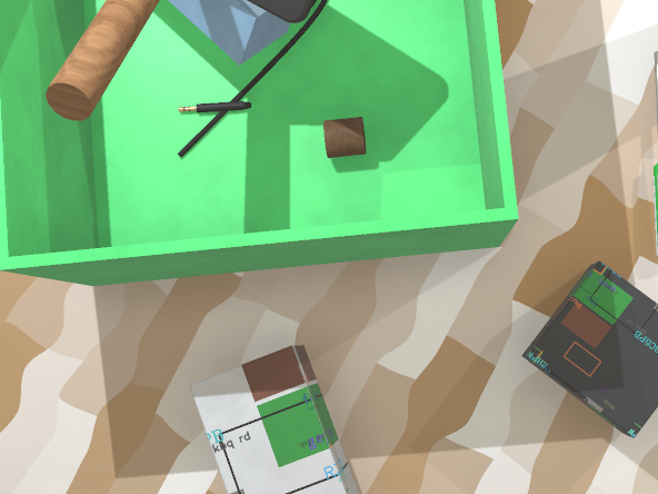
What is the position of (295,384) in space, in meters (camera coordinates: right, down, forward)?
(-0.022, 0.090, 0.682)

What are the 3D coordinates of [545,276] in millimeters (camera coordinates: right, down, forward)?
(155, 21, 738)

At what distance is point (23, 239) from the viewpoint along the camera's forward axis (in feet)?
2.059

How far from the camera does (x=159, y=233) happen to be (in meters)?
0.766

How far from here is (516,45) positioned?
0.755 metres

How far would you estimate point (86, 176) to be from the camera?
75.6 cm

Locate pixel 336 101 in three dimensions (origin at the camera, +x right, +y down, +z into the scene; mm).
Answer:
(5, -107, 762)

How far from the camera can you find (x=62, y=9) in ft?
2.423

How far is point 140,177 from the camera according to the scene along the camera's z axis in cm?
77.1

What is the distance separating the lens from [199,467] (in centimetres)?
75.0

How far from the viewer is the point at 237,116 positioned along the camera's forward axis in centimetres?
76.8

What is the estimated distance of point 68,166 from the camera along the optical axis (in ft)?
2.360
